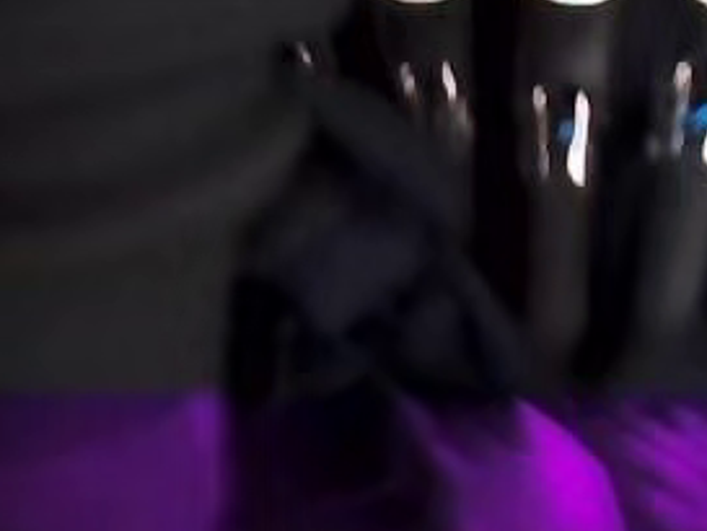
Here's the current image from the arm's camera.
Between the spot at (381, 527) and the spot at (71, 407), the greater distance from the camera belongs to the spot at (381, 527).
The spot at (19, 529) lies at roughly 3.2 inches from the camera.
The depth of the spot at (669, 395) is 4.3 inches.
